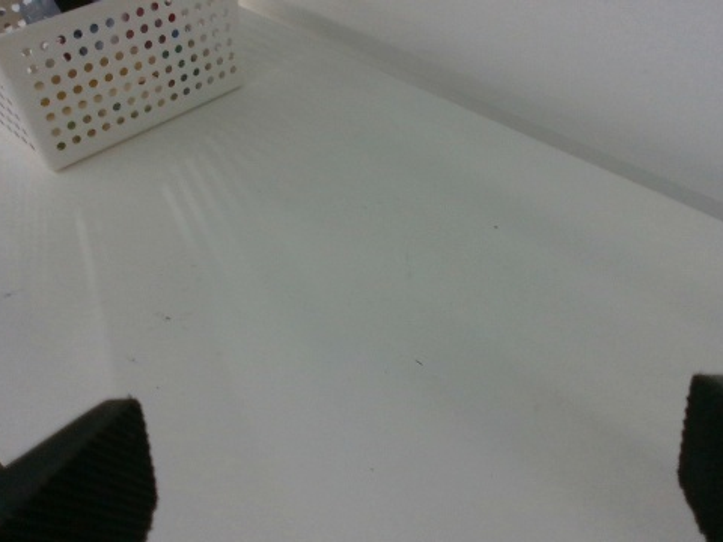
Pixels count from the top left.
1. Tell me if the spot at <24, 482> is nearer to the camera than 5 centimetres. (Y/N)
N.
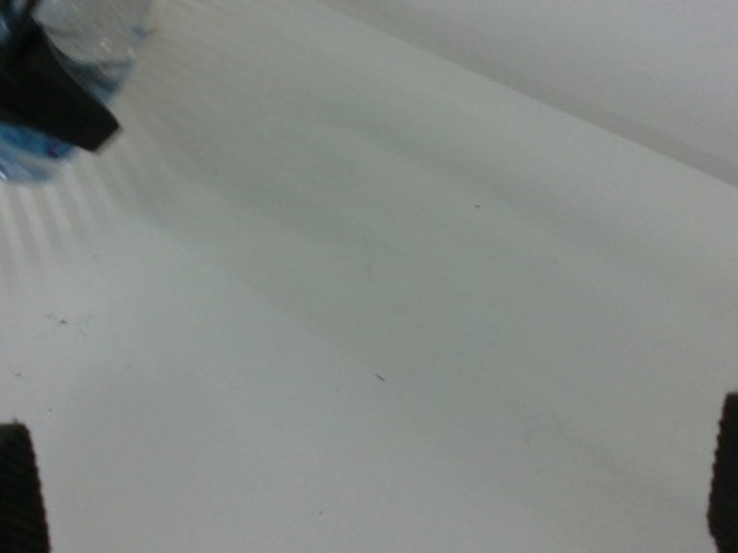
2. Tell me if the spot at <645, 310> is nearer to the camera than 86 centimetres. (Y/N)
Y.
